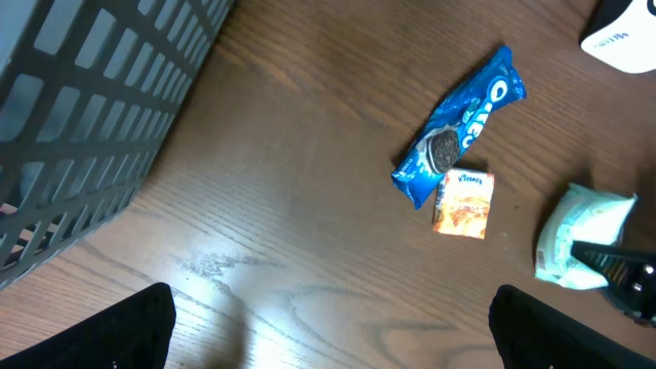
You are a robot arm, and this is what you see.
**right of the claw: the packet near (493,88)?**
Yep

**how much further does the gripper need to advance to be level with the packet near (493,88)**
27.7 centimeters

